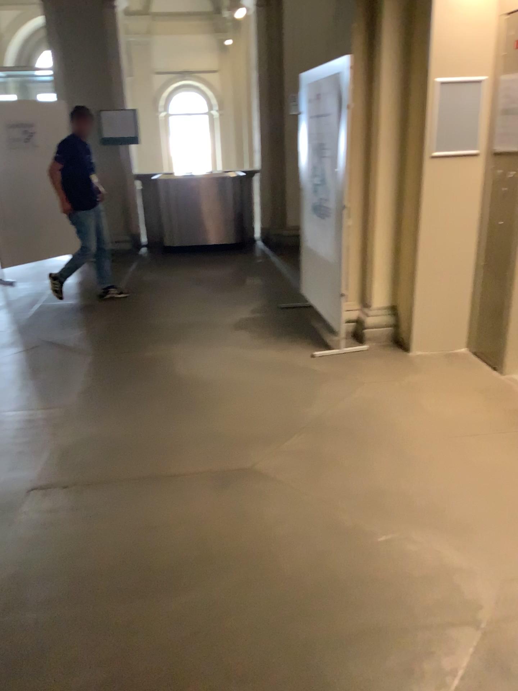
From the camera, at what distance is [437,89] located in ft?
11.4

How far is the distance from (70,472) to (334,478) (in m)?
1.27

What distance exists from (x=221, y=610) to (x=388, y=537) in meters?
0.73

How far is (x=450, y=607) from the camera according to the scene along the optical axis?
1.93 m

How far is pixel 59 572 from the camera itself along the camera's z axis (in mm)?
2141

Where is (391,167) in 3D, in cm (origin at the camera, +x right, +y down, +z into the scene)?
(91, -122, 398)

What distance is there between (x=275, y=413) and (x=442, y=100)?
7.10 feet

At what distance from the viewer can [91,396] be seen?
3.58 metres

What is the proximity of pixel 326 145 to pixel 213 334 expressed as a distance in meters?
1.69

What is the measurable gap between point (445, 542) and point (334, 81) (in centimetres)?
324

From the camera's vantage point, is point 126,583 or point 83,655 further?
point 126,583

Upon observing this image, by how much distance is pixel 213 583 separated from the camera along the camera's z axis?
2062 millimetres

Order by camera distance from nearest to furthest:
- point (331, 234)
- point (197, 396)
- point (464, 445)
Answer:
point (464, 445) < point (197, 396) < point (331, 234)

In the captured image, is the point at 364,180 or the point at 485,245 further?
the point at 364,180

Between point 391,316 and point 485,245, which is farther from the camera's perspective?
point 391,316

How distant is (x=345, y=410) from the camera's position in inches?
130

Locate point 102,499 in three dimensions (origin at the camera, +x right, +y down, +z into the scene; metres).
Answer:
(-0.70, 0.69, 2.56)

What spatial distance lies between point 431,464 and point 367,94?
2580mm

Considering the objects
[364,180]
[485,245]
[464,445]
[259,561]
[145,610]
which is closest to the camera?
[145,610]

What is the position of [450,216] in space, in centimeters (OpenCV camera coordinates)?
(125, -84, 377)

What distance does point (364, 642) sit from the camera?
1.81m

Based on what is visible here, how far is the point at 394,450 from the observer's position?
9.41 ft

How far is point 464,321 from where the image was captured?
4.03 m
